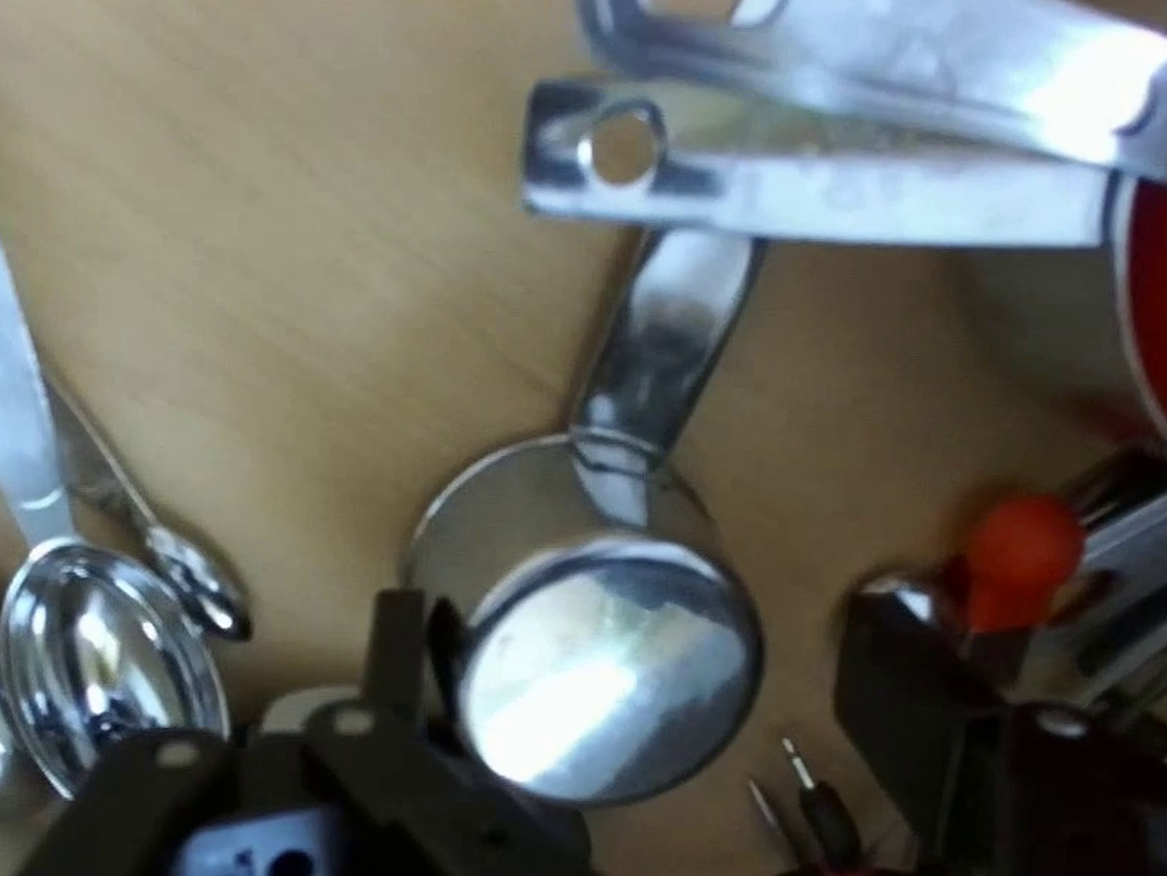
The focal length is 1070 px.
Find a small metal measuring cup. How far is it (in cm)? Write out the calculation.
Position in the image: (598, 661)
Edges: (422, 518), (709, 517)
Span in pixels = sqrt((709 - 422)**2 + (518 - 517)**2) = 287 px
True span ~ 4.5 cm
Depth = focal length * true span / span in pixels = 1070 * 4.5 / 287 = 16.8 cm
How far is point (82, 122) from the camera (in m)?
0.147
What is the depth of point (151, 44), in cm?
14.5
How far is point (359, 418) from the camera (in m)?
0.168
